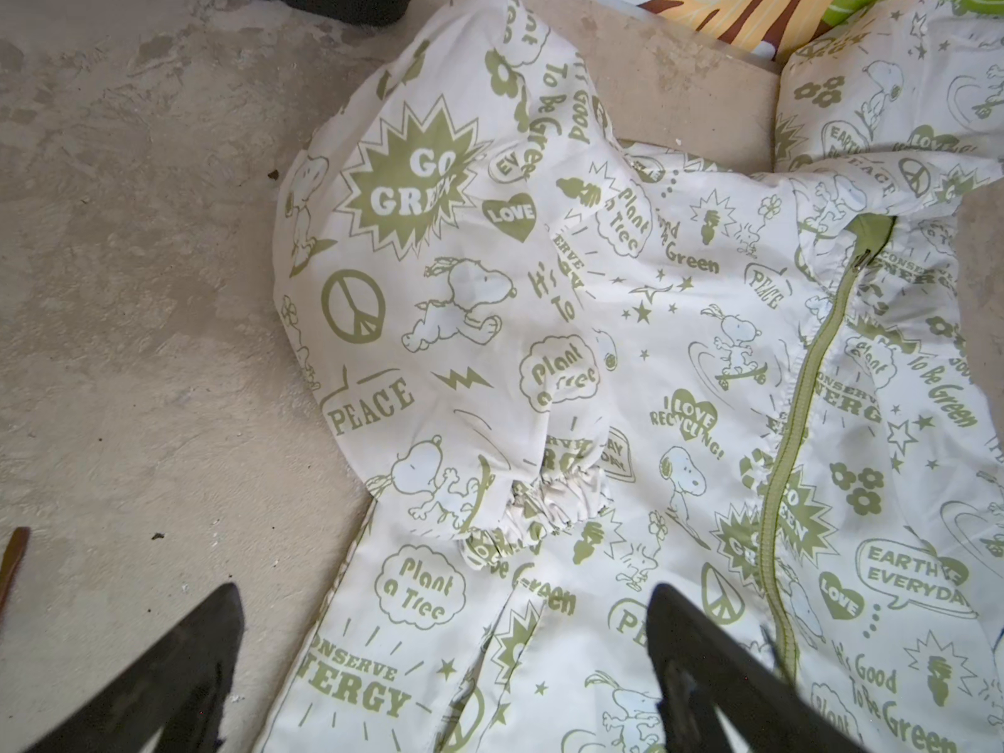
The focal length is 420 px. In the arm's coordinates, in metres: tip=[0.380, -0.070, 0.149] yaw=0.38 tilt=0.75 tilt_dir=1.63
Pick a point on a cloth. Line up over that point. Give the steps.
Cloth: at (629, 354)
Going straight down, the gripper lands at: (376, 537)
Offset right in the image ~ 0.166 m
Offset up in the image ~ 0.103 m
Image right, in the arm's axes = (cos(yaw), sin(yaw)) = (cos(0.38), sin(0.38)) = (0.929, 0.371)
Image up, in the arm's axes = (-sin(yaw), cos(yaw)) = (-0.371, 0.929)
Move = offset right * image right + offset up * image up = 0.166 * (0.929, 0.371) + 0.103 * (-0.371, 0.929) = (0.116, 0.157) m
Target = tip + move = (0.380, -0.070) + (0.116, 0.157) = (0.496, 0.087) m
Distance to move = sqrt(0.116**2 + 0.157**2) = 0.195 m
Lined up before the move (within 0.02 m)? 0.195 >= 0.02, so no
